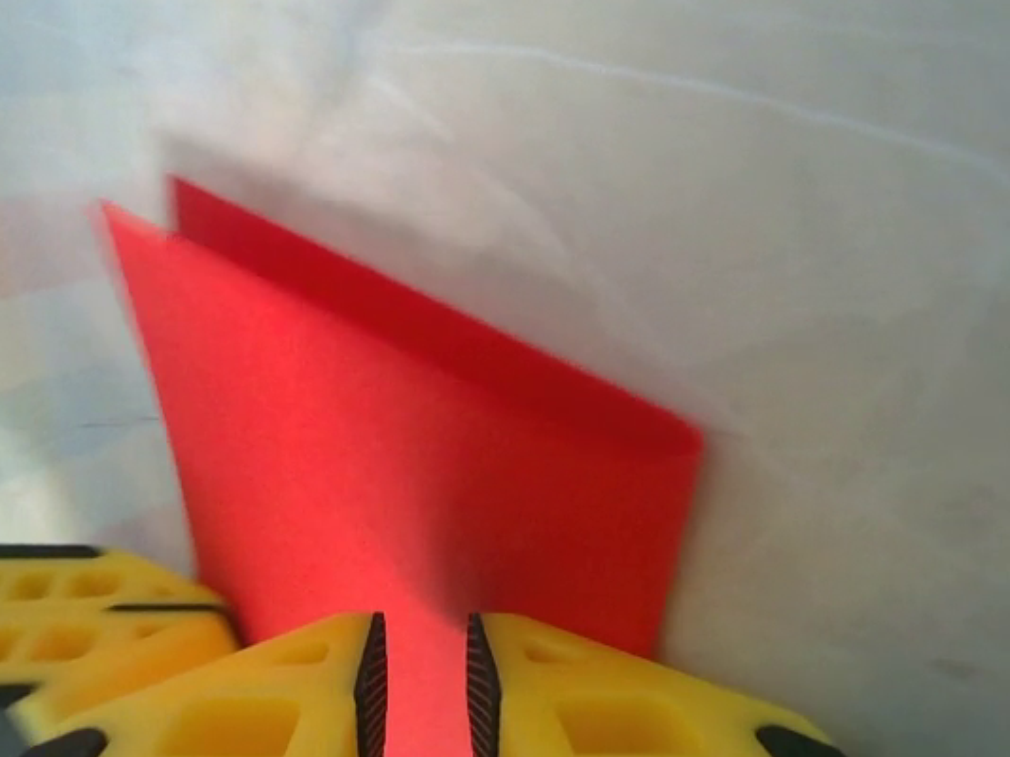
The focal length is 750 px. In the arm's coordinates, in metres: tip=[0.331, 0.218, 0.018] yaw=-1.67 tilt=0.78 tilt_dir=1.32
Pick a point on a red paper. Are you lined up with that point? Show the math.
Red paper: pixel (383, 453)
Going straight down, the gripper lands at: (458, 626)
Error right in the picture ~ -0.012 m
Error up in the picture ~ 0.022 m
Picture right, in the arm's axes = (cos(yaw), sin(yaw)) = (cos(-1.67), sin(-1.67)) = (-0.099, -0.995)
Picture up, in the arm's axes = (-sin(yaw), cos(yaw)) = (0.995, -0.099)
Move = error right * picture right + error up * picture up = -0.012 * (-0.099, -0.995) + 0.022 * (0.995, -0.099) = (0.023, 0.010) m
New position = tip + move = (0.331, 0.218) + (0.023, 0.010) = (0.354, 0.228) m
Length of the move = sqrt(0.023**2 + 0.010**2) = 0.025 m
Lined up (within 0.02 m)? 0.025 >= 0.02, so no
